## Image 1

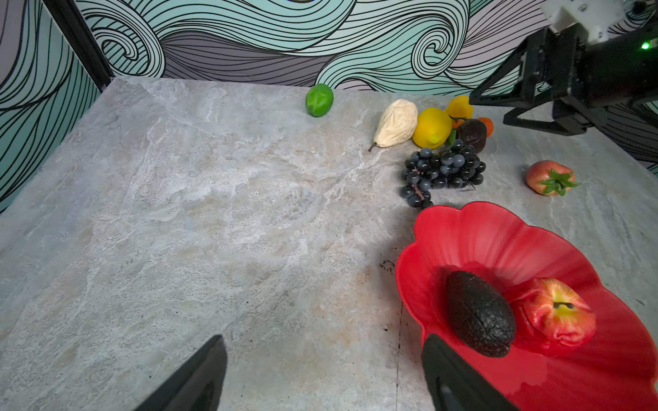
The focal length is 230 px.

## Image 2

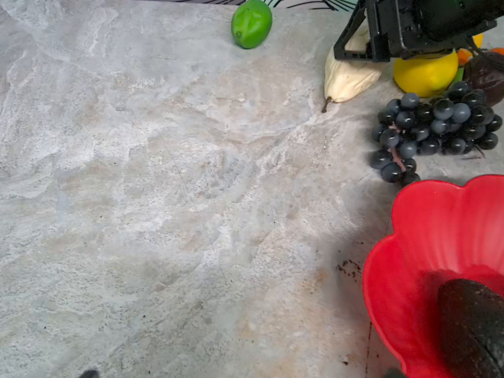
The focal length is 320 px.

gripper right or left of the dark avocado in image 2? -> left
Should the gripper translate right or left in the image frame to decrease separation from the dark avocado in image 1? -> right
